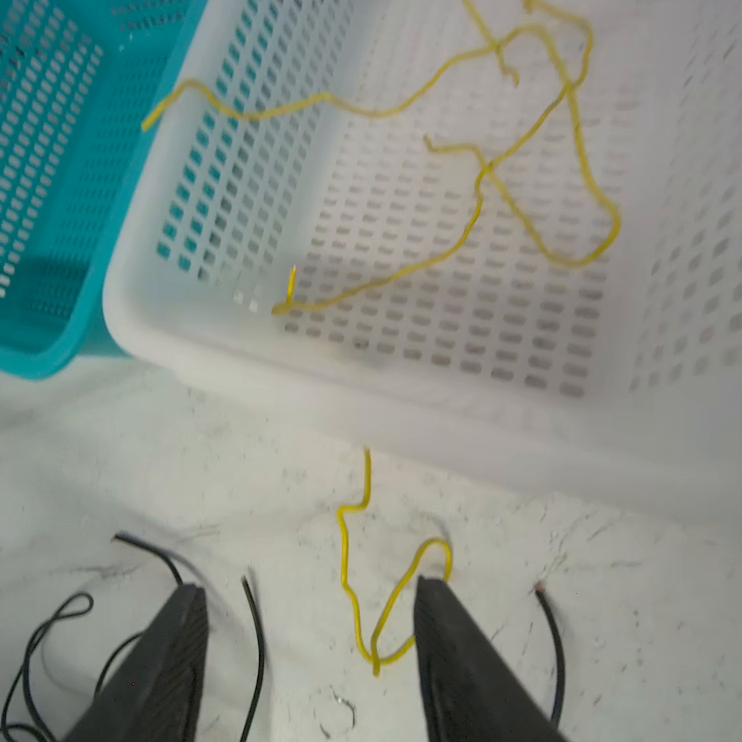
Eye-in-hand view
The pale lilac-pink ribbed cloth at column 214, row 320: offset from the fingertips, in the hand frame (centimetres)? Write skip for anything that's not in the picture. skip
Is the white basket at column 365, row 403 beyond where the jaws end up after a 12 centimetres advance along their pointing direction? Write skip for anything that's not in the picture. no
